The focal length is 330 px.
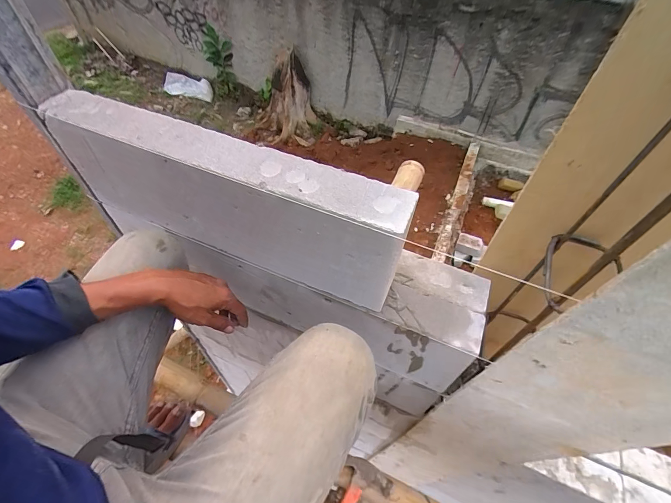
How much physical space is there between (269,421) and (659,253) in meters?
0.378

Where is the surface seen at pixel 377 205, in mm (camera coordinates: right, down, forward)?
(51, -56, 409)

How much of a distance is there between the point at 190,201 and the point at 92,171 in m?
0.225

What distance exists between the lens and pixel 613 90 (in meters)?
0.346

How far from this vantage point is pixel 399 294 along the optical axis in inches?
22.38

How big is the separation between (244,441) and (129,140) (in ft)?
1.398

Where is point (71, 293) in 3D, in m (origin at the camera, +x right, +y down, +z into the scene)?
(-0.327, 0.052, 0.414)

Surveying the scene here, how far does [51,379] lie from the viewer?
419mm

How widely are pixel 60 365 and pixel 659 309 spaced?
0.635 m

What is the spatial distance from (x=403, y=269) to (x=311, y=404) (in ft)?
0.992

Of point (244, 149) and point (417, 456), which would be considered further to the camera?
point (417, 456)

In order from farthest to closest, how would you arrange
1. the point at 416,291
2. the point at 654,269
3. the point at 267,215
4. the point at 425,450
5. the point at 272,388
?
the point at 425,450, the point at 416,291, the point at 267,215, the point at 272,388, the point at 654,269

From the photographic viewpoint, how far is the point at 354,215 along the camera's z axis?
0.399 metres

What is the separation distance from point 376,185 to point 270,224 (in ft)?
0.534

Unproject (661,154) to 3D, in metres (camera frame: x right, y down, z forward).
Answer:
(0.344, -0.102, 0.353)

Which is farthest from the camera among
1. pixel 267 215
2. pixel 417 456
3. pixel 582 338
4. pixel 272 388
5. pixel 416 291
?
pixel 417 456

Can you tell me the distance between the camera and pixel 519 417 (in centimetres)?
54.3

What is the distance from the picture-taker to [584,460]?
2.503 feet

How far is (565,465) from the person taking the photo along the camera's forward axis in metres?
0.758

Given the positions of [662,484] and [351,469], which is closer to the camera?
[351,469]

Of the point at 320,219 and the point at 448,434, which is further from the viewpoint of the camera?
the point at 448,434

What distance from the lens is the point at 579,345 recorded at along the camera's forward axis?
0.340m

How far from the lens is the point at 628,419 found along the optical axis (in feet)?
1.344
